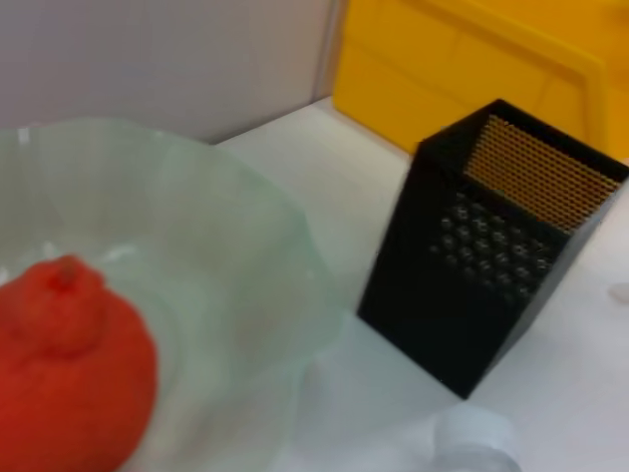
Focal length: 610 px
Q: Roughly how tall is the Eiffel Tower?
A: The Eiffel Tower is about 330 metres tall.
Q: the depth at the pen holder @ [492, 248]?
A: Approximately 0.247 meters.
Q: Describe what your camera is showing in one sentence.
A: A reddish-orange fruit-like object sits in a pale green dish on a white surface, with a black perforated pen holder and a yellow plastic container nearby.
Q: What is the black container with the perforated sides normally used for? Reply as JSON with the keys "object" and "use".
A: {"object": "black pen holder", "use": "holding pens and pencils"}
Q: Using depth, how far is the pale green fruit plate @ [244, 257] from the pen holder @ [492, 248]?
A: About 0.120 meters, straight-line.
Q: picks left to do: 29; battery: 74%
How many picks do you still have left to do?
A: 29 picks
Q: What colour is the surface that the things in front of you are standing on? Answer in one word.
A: White
